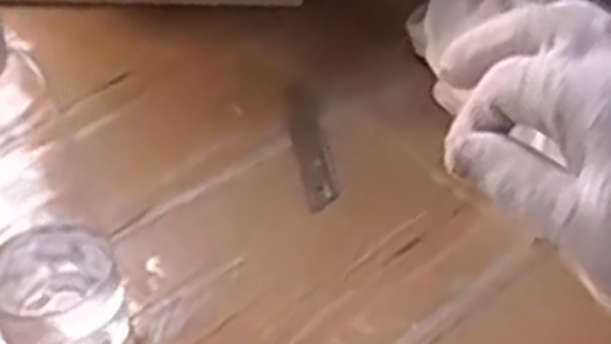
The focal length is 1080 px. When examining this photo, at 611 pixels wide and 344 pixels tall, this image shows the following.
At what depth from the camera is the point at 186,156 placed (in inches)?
23.16

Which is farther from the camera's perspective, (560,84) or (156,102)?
(156,102)

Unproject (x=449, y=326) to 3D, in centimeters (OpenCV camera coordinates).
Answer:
(6.5, 6.9, 48.6)

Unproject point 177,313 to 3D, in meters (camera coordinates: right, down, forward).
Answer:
(-0.059, 0.065, 0.503)

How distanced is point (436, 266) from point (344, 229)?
0.176ft

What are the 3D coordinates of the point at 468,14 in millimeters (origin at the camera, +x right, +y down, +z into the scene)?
(85, -83, 564)

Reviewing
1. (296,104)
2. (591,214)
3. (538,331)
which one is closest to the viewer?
(591,214)

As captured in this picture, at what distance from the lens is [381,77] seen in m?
0.63

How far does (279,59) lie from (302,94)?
0.127 feet

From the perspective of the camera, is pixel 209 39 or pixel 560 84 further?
pixel 209 39

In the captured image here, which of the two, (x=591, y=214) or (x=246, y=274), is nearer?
(x=591, y=214)

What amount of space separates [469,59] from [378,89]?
0.21 metres

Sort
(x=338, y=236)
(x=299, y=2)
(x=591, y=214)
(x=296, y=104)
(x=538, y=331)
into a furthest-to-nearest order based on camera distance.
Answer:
1. (x=299, y=2)
2. (x=296, y=104)
3. (x=338, y=236)
4. (x=538, y=331)
5. (x=591, y=214)

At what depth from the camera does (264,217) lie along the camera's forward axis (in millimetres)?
550

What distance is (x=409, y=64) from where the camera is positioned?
0.63 meters

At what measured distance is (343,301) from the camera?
512 mm

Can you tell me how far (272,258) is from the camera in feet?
1.74

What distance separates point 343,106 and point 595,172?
0.868ft

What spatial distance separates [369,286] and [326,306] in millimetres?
23

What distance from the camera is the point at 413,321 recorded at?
49.4 centimetres

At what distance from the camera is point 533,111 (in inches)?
14.84

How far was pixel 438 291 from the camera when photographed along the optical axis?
506mm

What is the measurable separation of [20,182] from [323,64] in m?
0.19
